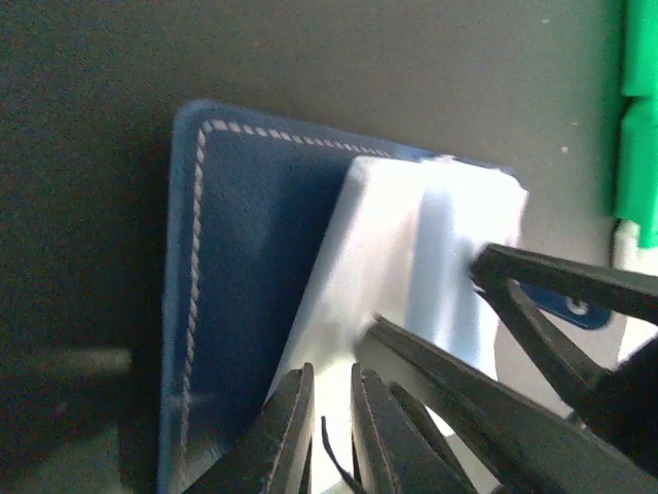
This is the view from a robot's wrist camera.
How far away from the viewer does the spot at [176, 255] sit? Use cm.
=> 7
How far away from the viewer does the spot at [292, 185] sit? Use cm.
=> 9
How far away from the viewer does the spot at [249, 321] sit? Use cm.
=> 9
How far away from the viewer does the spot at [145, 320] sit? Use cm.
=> 8
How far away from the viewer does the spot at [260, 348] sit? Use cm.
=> 9
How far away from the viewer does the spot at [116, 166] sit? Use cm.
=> 7
